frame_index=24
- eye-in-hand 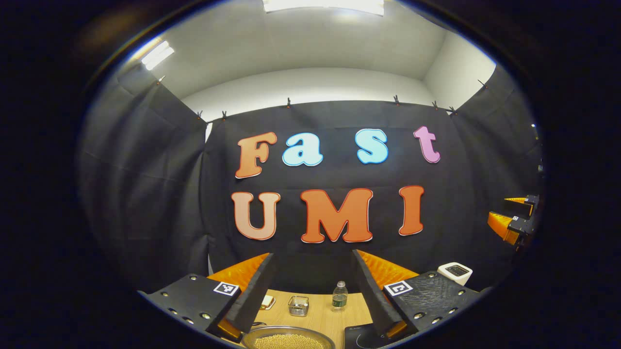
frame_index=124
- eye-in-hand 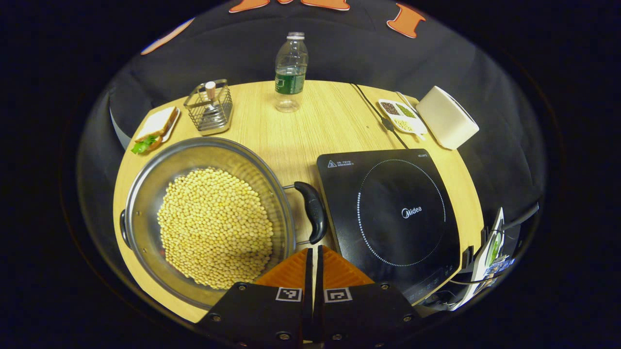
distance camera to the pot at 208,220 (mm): 194
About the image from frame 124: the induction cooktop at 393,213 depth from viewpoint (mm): 190
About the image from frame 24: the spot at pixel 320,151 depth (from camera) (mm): 765
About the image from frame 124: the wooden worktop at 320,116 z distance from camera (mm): 339
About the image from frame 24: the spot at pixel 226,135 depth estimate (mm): 926
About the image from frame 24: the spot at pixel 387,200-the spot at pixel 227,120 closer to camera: spot at pixel 387,200
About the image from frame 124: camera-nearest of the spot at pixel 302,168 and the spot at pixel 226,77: spot at pixel 302,168
